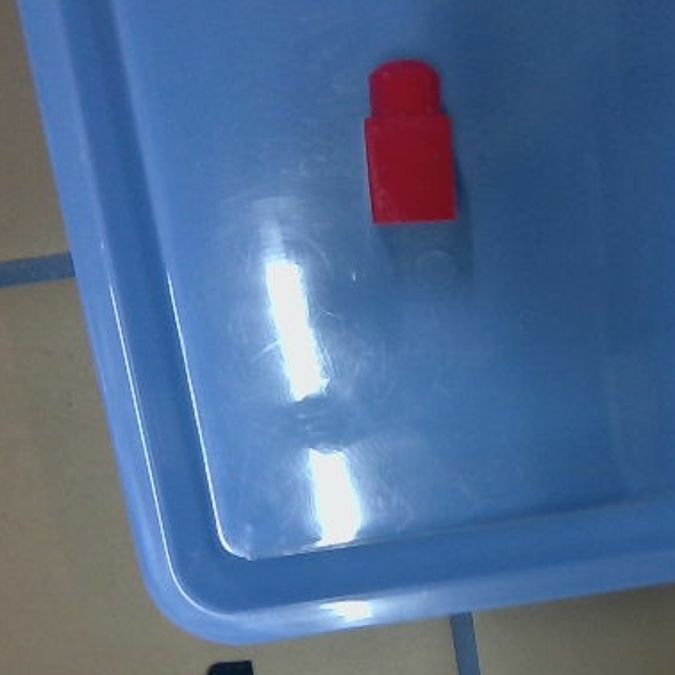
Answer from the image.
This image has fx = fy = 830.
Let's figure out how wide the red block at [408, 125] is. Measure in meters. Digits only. 0.030
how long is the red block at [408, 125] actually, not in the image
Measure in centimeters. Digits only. 5.9
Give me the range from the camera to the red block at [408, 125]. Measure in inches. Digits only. 11.6
